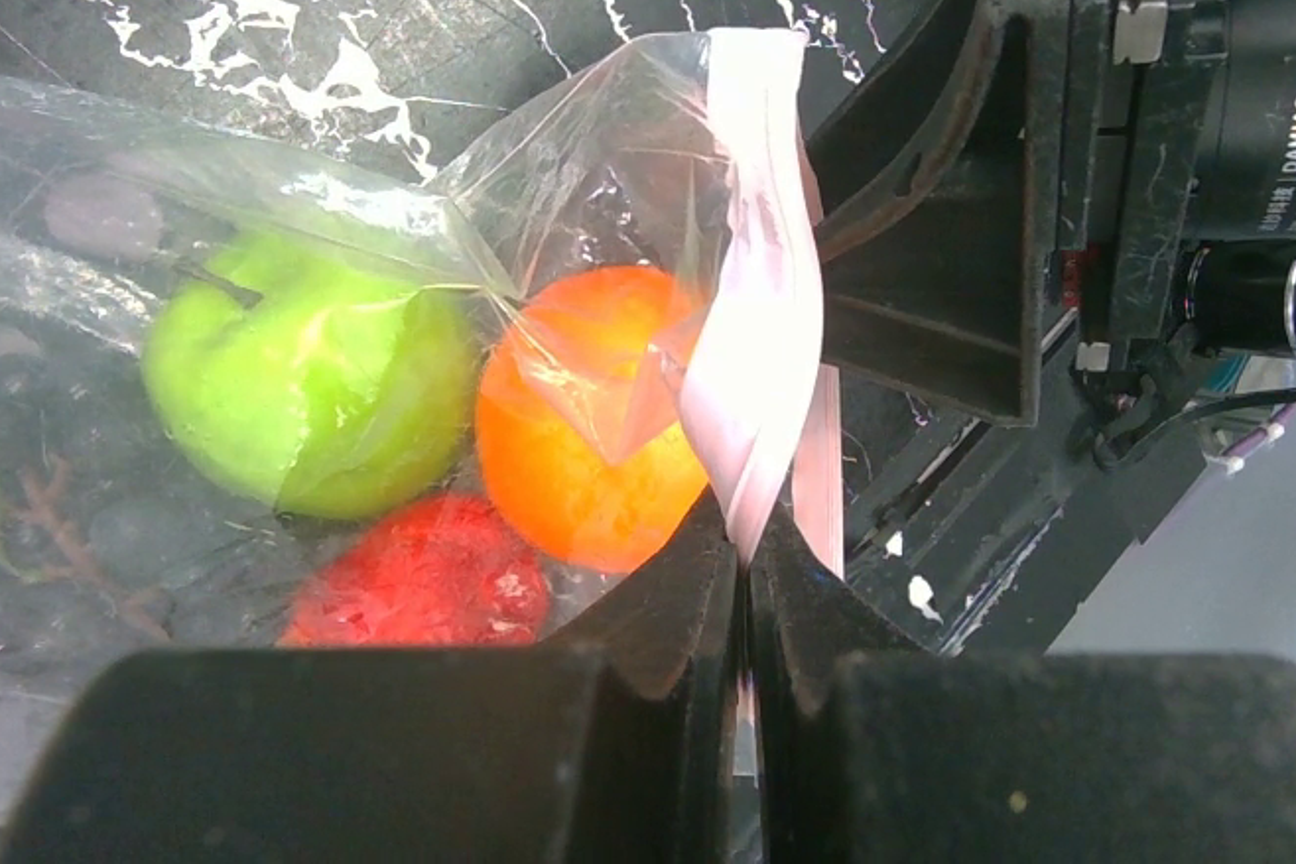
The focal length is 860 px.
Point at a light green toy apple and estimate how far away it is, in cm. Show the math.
Position in the image: (308, 357)
Endpoints: (265, 498), (349, 267)
Size in the image = √((349 - 265)² + (498 - 267)²) = 246 px
Actual size ≈ 5.9 cm
Depth = focal length × actual size / size in the image = 860 × 5.9 / 246 = 20.6 cm
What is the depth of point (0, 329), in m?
0.221
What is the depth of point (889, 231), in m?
0.174
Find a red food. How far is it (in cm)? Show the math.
Position in the image: (436, 583)
Endpoints: (324, 569), (540, 569)
Size in the image = 540 - 324 = 216 px
Actual size ≈ 5.9 cm
Depth = focal length × actual size / size in the image = 860 × 5.9 / 216 = 23.5 cm
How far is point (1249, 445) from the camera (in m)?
0.492
